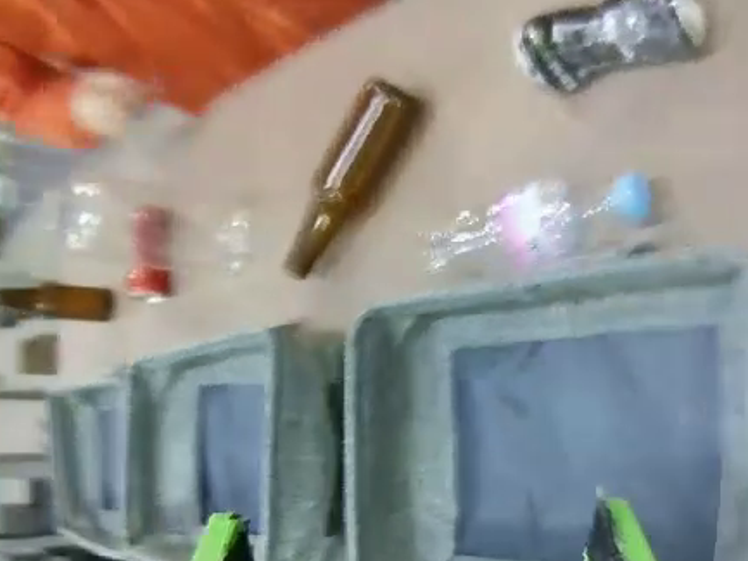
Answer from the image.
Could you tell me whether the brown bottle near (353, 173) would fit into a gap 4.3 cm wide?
No.
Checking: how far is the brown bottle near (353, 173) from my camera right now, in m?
0.525 m.
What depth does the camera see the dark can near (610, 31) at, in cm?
37.2 cm.
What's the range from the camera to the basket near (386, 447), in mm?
474 mm.
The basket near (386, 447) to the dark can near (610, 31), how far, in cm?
34.4 cm.
